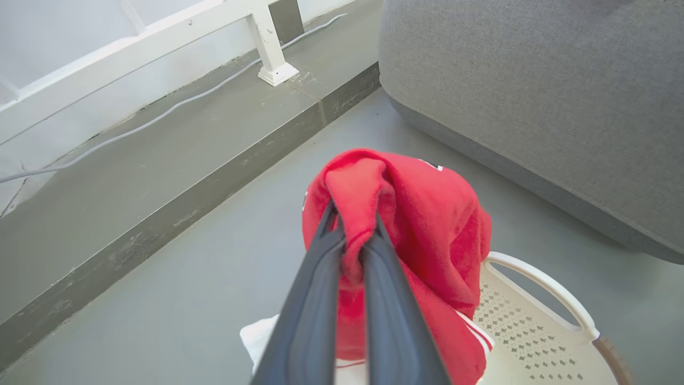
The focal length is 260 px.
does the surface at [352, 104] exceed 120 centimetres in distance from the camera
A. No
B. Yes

A. No

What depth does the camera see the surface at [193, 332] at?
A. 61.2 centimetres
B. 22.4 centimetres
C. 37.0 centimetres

C. 37.0 centimetres

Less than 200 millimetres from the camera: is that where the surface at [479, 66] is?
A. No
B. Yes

A. No

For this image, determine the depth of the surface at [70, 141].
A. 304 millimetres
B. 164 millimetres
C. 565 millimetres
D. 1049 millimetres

C. 565 millimetres

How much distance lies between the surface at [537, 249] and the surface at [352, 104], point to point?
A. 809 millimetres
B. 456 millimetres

B. 456 millimetres

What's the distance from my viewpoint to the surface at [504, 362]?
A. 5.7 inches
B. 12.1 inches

B. 12.1 inches

